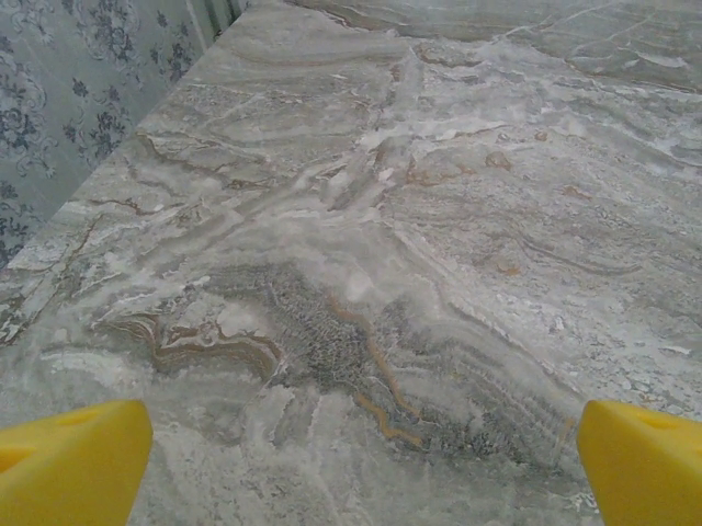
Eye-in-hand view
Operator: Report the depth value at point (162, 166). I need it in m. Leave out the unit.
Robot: 0.258
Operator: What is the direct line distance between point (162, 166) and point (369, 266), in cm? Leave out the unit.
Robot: 15.0
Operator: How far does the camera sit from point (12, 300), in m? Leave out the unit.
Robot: 0.202
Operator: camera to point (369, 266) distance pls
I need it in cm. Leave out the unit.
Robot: 19.6
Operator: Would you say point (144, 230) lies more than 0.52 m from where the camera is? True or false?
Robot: False.
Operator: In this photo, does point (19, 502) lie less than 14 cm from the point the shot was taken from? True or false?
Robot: True.
